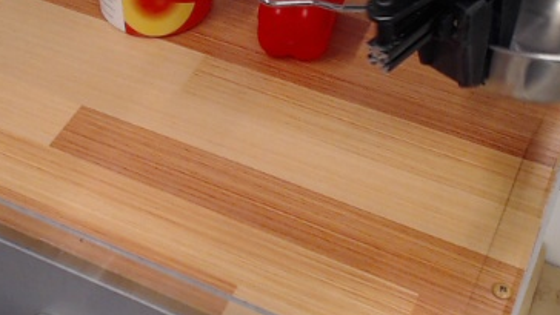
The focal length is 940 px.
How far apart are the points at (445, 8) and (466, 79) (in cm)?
4.1
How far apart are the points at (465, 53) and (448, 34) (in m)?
0.011
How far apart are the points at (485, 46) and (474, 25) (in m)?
0.040
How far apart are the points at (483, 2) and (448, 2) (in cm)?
1.4
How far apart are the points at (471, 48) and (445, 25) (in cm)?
1.7
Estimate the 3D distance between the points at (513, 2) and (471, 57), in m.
0.027
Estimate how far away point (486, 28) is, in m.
0.380
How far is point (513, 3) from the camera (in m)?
0.366
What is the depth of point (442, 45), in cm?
37.7
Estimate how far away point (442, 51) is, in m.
0.379
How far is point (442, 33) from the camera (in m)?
0.357
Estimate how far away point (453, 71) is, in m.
0.382
